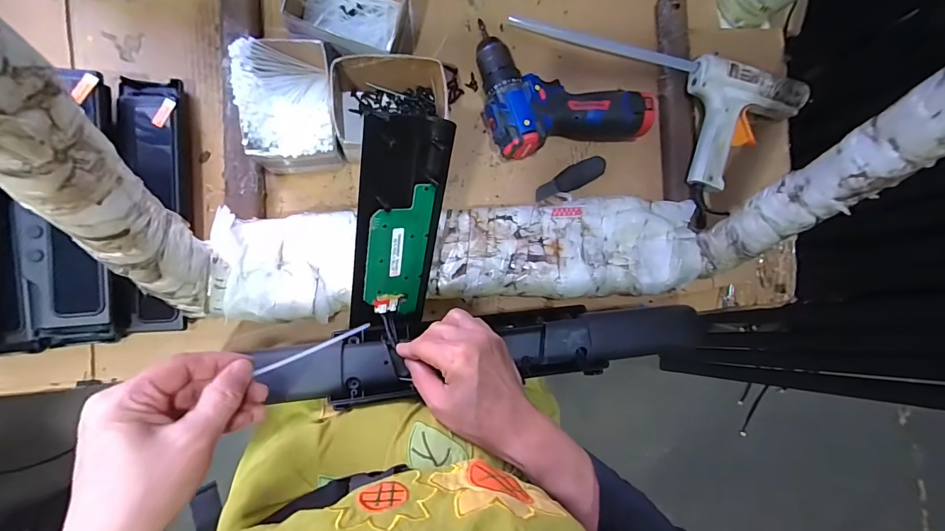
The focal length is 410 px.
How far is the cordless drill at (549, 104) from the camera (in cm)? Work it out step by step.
Edge pixels: (475, 51), (652, 127)
Actual size ≈ 24.0 cm
Size in pixels = √((652 − 475)² + (127 − 51)²) = 193 px
Distance = focal length × actual size ÷ size in pixels = 410 × 24.0 ÷ 193 = 51.0 cm
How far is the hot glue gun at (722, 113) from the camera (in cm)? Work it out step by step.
Edge pixels: (715, 55), (715, 192)
Actual size ≈ 18.4 cm
Size in pixels = 192 − 55 = 137 px
Distance = focal length × actual size ÷ size in pixels = 410 × 18.4 ÷ 137 = 55.1 cm
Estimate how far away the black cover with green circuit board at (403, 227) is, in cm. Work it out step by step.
Edge pixels: (416, 115), (397, 342)
Actual size ≈ 19.6 cm
Size in pixels = √((416 − 397)² + (342 − 115)²) = 228 px
Distance = focal length × actual size ÷ size in pixels = 410 × 19.6 ÷ 228 = 35.2 cm
